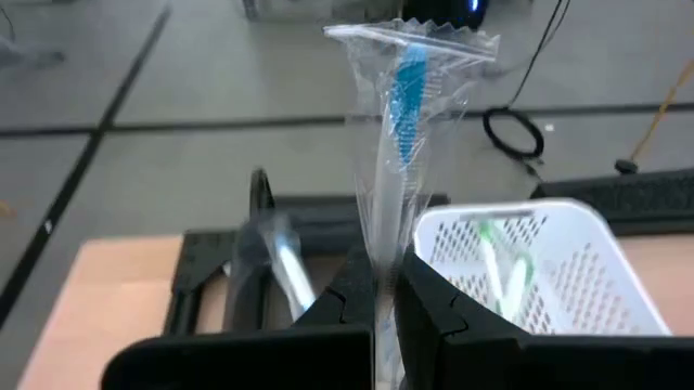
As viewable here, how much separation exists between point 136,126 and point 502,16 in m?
2.311

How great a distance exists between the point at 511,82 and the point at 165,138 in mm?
1802

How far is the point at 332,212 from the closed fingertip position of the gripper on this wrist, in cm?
18.3

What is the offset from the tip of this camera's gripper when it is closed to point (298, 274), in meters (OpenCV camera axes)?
(-0.051, 0.042, 0.171)

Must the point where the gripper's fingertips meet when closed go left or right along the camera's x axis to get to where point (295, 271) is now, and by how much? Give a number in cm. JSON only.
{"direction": "left", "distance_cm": 5.4}

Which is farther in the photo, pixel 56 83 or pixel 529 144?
pixel 56 83

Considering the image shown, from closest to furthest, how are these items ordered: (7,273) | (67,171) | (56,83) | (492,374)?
1. (492,374)
2. (7,273)
3. (67,171)
4. (56,83)

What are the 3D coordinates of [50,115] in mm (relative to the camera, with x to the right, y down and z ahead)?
(-1556, -432, 1804)

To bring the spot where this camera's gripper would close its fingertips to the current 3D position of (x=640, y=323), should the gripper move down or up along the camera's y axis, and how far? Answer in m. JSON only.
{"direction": "down", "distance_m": 0.065}

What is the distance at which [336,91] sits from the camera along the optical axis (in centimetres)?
188.3

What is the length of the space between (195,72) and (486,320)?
228.8 centimetres

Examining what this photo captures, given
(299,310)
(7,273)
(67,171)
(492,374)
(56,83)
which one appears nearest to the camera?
(492,374)

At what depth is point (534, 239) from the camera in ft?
1.018

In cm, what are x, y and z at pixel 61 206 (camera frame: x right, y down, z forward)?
(-120.7, 3.3, 145.2)

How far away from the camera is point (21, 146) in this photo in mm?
1671

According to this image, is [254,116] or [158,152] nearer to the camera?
[158,152]

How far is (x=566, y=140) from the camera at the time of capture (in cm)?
160.7

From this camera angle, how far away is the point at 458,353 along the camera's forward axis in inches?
2.07

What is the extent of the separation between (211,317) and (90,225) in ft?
4.635

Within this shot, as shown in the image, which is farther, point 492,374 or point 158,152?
point 158,152

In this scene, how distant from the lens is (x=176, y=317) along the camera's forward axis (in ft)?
0.978

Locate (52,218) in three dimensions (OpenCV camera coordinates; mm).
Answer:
(-1216, 81, 1420)

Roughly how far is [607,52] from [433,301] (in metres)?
2.622

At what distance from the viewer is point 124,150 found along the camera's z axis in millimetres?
1645

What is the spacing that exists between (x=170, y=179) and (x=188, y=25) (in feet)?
4.516

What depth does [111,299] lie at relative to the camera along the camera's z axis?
32.5 cm

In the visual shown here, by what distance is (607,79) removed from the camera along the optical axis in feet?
6.170
